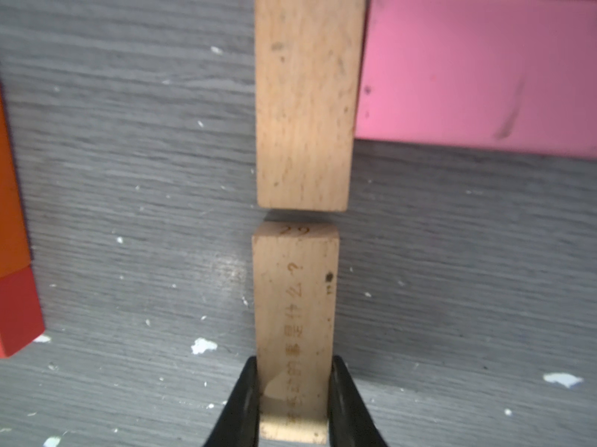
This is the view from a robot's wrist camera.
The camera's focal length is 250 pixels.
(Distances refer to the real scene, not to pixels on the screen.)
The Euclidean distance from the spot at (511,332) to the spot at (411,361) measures 36 millimetres.
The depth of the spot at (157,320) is 98 millimetres.
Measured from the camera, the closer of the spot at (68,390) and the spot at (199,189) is the spot at (199,189).
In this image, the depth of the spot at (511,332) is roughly 88 millimetres.
